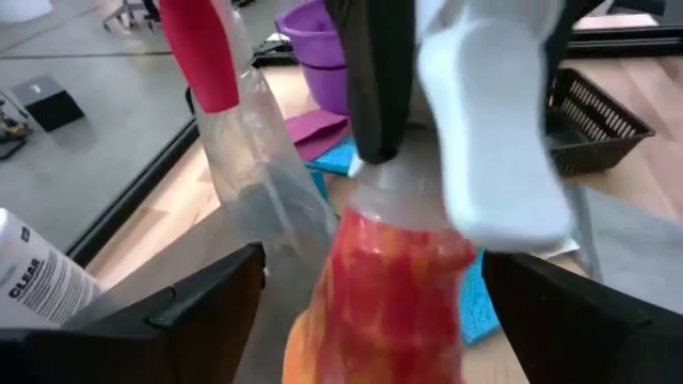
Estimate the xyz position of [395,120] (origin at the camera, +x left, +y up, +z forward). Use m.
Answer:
(-0.010, 0.015, 0.068)

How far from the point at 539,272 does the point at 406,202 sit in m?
0.037

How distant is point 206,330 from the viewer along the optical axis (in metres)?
0.070

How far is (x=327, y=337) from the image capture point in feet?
0.302

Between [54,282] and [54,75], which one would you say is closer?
[54,282]

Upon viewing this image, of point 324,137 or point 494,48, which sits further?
point 324,137

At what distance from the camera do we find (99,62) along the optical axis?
3.253 m

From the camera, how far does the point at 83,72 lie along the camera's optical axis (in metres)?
3.138

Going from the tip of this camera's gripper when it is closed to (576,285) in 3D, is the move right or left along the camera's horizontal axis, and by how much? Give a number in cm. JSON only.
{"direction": "right", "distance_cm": 4.0}

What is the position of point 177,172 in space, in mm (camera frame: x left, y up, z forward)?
(227, 32, 469)

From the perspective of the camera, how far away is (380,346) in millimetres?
83

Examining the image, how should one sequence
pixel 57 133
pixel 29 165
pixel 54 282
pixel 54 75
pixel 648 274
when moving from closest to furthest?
pixel 54 282
pixel 648 274
pixel 29 165
pixel 57 133
pixel 54 75

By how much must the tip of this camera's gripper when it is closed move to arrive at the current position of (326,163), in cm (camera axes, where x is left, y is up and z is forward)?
(3.3, 5.8, 31.1)

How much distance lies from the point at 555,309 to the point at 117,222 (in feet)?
1.499

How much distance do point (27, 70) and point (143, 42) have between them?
1.105m

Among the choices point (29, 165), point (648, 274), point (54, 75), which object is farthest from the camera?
point (54, 75)

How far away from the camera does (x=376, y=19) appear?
63mm

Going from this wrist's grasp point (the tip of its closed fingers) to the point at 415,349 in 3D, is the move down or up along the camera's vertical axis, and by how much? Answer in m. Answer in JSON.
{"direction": "down", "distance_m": 0.018}

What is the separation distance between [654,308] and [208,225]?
0.291m

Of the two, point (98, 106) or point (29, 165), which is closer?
point (29, 165)

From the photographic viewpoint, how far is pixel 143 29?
373.2cm

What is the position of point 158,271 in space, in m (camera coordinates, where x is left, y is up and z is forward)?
(0.145, -0.059, 0.268)

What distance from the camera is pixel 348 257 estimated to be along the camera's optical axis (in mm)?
83

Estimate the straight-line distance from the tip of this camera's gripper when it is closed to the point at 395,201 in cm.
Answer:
3.6

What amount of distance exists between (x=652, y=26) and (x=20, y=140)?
11.048ft

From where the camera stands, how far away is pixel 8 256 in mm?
202

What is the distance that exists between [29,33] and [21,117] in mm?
2487
